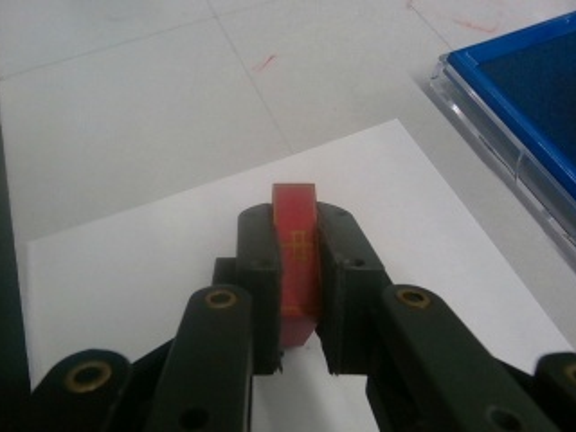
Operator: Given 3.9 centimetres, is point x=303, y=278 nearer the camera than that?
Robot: no
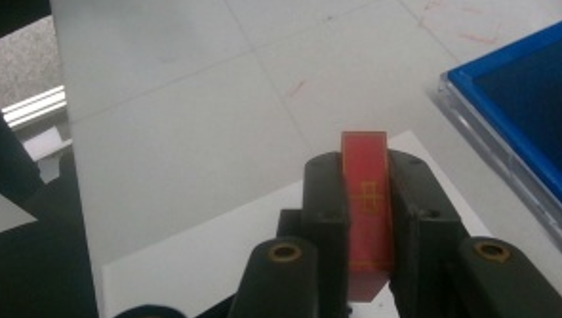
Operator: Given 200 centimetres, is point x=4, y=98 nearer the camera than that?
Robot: yes
